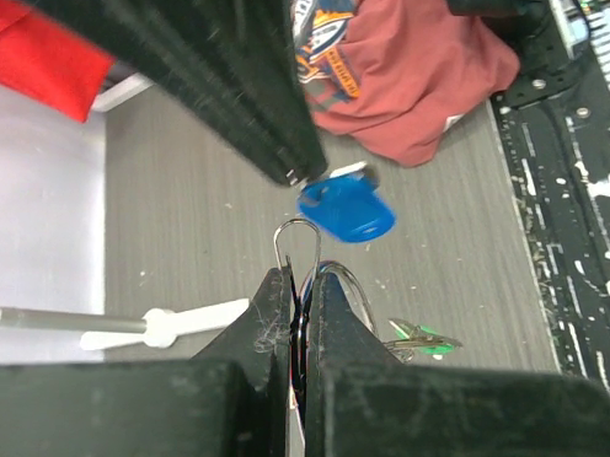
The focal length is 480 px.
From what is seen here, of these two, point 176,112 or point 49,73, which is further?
point 176,112

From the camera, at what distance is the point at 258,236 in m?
0.69

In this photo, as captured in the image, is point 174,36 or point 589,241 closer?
point 174,36

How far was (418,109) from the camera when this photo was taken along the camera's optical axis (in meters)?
0.55

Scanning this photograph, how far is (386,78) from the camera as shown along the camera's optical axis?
0.57 m

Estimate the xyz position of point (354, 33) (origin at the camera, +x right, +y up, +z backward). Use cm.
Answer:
(6.0, 23.3, -57.2)

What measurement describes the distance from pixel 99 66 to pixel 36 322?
0.44 m

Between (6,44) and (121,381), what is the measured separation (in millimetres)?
823

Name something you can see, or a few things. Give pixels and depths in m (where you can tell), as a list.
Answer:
- blue key (344, 208): 0.141 m
- green key (422, 339)
- keyring (299, 241)

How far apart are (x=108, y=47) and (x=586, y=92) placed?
51.7cm

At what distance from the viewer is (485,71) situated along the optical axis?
1.684 ft

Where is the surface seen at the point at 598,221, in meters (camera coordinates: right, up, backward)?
(0.283, 0.007, -0.461)

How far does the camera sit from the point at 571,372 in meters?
0.45

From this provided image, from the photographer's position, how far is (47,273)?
818 mm

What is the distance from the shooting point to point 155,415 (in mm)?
33

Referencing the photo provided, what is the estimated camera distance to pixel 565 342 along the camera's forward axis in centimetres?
45.8

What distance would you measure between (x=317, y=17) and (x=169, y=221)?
41.0cm

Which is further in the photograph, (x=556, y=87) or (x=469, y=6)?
(x=556, y=87)
